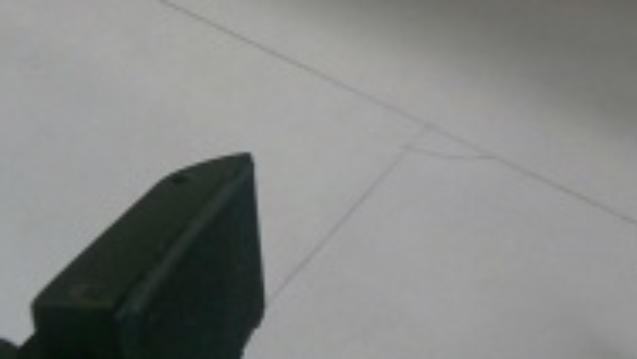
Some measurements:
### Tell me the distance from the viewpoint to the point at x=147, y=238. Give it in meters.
0.080 meters.

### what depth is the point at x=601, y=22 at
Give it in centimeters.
About 17.9 centimeters from the camera.

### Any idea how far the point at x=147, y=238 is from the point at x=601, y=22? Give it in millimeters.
My estimate is 142 millimeters.

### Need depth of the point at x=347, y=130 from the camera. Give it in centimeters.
17.7 centimeters or so.

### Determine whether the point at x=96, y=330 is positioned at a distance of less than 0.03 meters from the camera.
No

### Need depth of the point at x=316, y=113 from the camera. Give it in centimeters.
18.2 centimeters, roughly.

